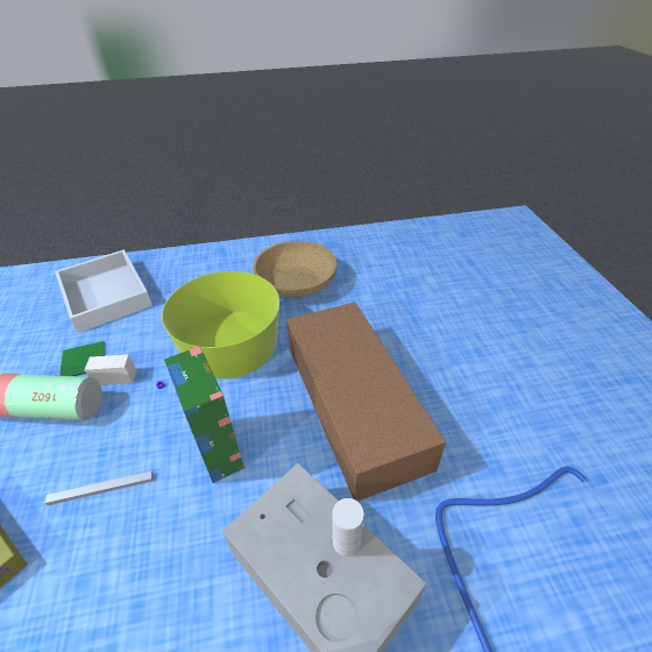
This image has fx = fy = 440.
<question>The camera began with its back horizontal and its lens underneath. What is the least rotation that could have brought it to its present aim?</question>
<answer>about 46°</answer>
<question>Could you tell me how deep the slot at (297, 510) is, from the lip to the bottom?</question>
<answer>about 0.003 m</answer>
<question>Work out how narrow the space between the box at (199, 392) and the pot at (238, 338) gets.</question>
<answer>about 0.058 m</answer>
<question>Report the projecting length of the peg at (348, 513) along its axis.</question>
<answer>about 0.058 m</answer>
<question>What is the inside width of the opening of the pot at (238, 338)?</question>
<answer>about 0.156 m</answer>
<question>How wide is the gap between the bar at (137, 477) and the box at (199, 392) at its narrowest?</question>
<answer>about 0.056 m</answer>
